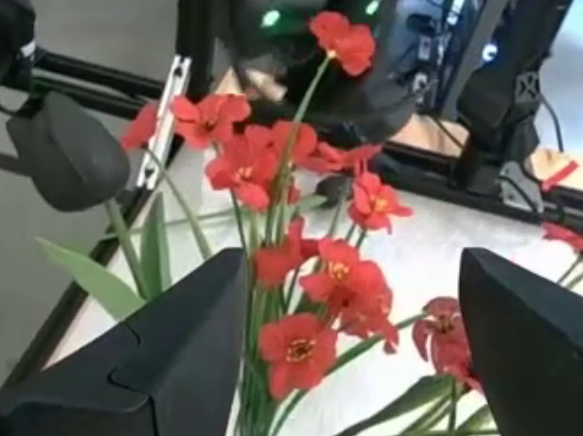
Prompt: how do i move the hand so it points straight at the long leaf at x=98, y=281, left/right and up/down
Response: Left 10.7 cm, down 7.4 cm.

